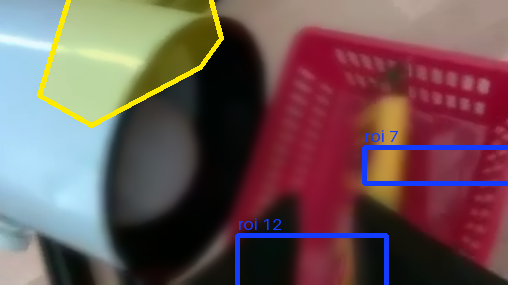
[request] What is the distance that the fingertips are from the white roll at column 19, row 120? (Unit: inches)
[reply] 4.1 inches.
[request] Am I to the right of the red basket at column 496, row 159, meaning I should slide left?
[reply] No.
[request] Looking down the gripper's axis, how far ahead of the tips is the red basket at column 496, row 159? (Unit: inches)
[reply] 3.4 inches.
